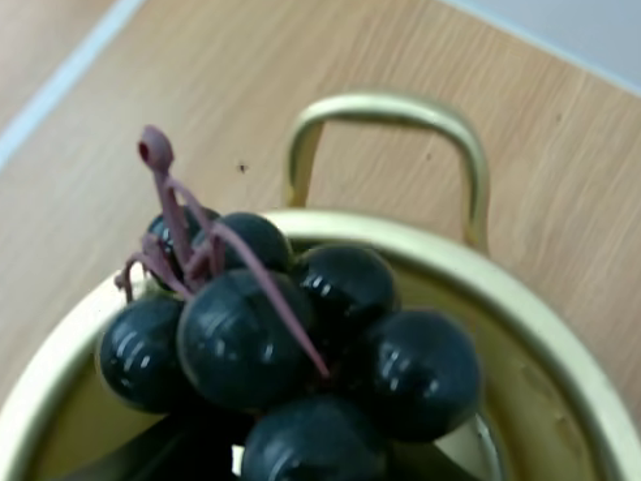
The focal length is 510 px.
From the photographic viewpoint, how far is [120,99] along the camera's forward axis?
246 mm

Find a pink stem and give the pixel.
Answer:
[181, 218]

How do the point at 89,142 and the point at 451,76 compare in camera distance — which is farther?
the point at 89,142

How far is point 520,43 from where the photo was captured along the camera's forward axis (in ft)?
0.72

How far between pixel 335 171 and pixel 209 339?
145mm

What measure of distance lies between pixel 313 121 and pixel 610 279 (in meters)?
0.14

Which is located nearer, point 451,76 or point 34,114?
point 451,76

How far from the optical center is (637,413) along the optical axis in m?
0.17

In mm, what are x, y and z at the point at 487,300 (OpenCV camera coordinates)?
(39, 14, 115)

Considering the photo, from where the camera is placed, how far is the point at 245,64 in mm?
240

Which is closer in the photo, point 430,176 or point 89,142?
point 430,176

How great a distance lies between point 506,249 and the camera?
0.19m

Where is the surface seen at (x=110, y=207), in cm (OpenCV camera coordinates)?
(-9.2, -1.4, 22.9)

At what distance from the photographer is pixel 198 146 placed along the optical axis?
0.23 metres

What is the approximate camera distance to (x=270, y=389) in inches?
3.17

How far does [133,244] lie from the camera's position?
0.726 feet

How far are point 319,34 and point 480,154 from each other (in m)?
0.09

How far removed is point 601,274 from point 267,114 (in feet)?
0.51
